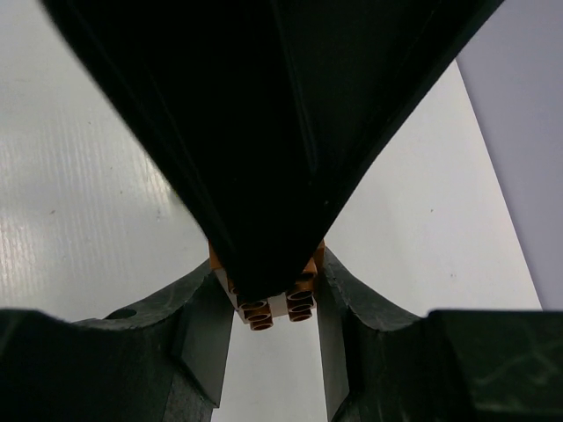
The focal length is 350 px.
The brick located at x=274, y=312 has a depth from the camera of 0.14m.
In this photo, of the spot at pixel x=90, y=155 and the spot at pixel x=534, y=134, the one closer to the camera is the spot at pixel x=90, y=155.
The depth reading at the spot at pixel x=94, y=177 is 0.28m.
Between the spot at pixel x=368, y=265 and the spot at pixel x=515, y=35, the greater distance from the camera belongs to the spot at pixel x=515, y=35.
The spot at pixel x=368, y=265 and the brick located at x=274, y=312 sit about 0.24m from each other.
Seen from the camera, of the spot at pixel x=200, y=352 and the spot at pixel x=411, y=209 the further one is the spot at pixel x=411, y=209.
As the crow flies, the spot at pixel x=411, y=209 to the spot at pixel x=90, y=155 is 0.33m.
